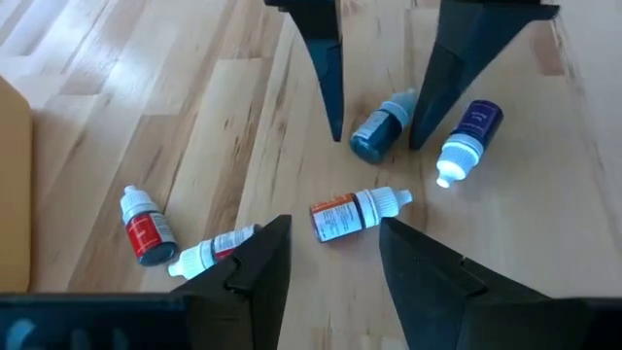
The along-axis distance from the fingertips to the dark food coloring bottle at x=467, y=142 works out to 51mm.
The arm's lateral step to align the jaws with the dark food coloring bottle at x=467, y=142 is 64mm right.
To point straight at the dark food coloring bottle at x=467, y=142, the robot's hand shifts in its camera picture up.
